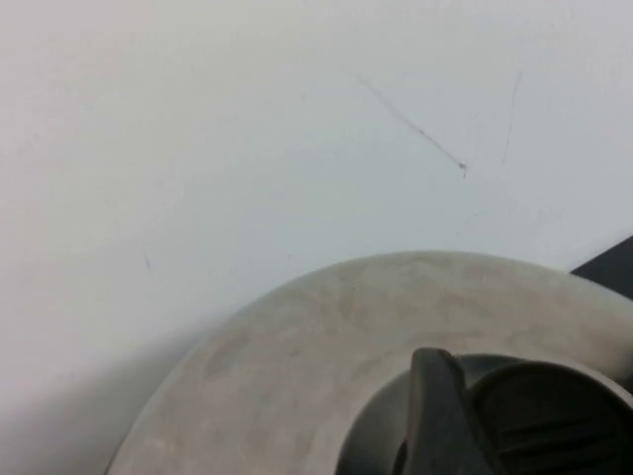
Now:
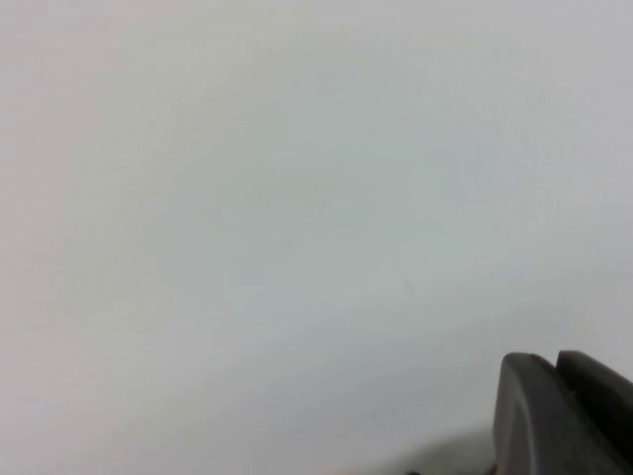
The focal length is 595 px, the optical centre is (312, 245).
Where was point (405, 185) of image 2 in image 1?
out of view
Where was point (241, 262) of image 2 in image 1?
out of view
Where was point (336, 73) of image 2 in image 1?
out of view
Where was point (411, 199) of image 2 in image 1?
out of view
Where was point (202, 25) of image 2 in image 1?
out of view
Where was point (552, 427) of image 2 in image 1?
on the gripper
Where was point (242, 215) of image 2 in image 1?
out of view
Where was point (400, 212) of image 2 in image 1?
out of view
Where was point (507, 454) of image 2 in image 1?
on the gripper
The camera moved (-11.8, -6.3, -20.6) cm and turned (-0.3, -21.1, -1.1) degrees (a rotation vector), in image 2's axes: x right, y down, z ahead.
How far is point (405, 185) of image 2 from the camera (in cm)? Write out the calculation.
Same point in image 1: out of view, so can't triangulate
Depth by eye ≈ 39.1 cm
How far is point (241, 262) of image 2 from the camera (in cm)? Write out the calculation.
Same point in image 1: out of view, so can't triangulate
Depth by eye ≈ 39.2 cm
